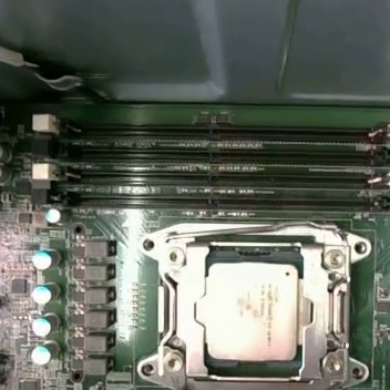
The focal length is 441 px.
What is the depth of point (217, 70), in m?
0.164
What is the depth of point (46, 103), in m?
0.196
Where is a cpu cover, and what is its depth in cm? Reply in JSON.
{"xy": [325, 315], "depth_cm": 18.9}
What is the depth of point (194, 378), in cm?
19.6
